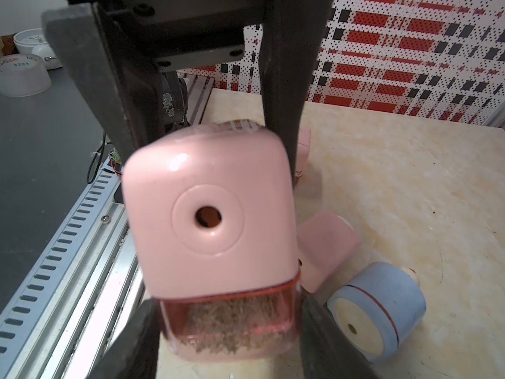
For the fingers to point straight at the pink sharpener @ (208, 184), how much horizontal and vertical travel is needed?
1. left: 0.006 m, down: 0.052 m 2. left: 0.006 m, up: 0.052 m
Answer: 2. left: 0.006 m, up: 0.052 m
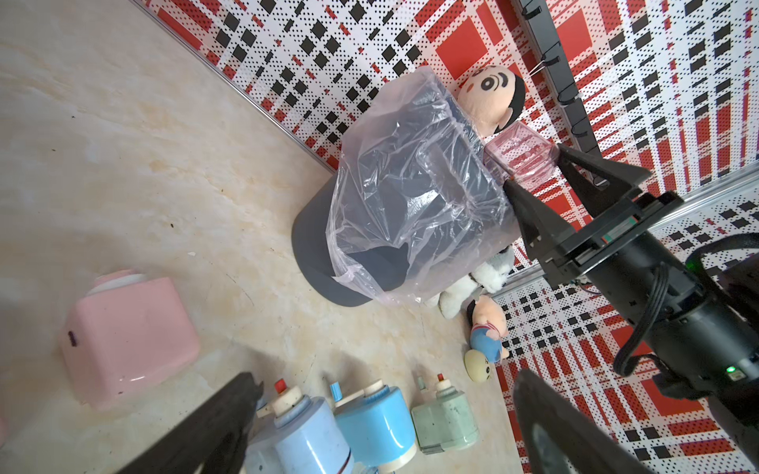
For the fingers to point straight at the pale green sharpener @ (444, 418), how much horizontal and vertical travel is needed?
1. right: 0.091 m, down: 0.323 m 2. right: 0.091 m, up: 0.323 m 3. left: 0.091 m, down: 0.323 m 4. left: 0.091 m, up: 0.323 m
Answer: 1. right: 0.091 m, down: 0.323 m
